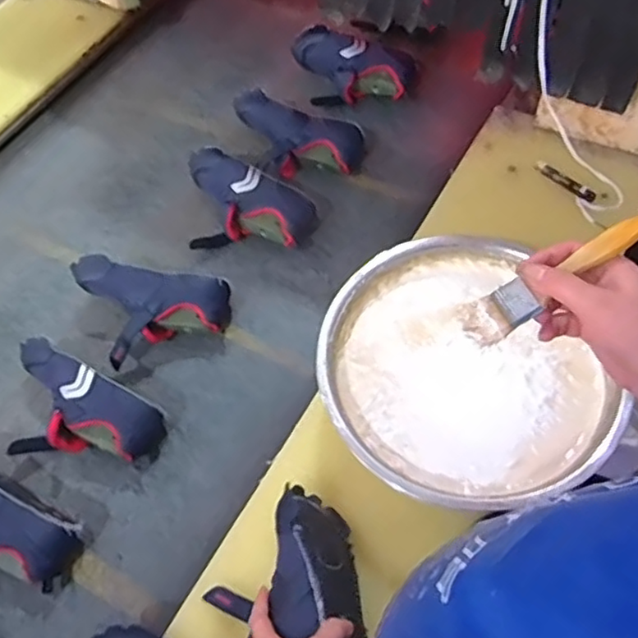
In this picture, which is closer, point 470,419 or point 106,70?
point 470,419

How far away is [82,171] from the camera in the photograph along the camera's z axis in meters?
1.14

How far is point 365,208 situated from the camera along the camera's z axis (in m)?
1.03

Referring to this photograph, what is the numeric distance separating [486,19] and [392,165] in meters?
0.26

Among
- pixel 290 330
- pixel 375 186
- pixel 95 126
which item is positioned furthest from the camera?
pixel 95 126

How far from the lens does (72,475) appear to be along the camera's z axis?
0.83 metres

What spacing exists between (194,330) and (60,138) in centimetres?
55.0

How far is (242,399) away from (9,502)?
1.017ft

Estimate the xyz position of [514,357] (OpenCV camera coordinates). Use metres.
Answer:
(0.230, 0.045, 0.745)

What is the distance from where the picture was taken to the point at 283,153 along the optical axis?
1048 millimetres

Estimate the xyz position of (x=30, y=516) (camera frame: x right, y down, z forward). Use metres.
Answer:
(-0.342, 0.235, 0.743)

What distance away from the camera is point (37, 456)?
2.793 feet

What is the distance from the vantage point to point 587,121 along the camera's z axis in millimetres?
962

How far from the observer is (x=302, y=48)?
1.19 meters

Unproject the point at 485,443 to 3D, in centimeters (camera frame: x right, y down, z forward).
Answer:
(18.5, 13.8, 70.1)

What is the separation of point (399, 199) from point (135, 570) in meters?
0.67

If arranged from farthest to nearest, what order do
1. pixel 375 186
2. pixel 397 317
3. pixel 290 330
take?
pixel 375 186
pixel 290 330
pixel 397 317

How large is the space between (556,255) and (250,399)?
48.3 centimetres

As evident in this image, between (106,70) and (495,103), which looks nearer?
(495,103)

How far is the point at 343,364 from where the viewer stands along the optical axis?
0.75 meters

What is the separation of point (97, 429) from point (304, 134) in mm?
562

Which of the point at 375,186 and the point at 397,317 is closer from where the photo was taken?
the point at 397,317

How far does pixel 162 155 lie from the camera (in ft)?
3.78
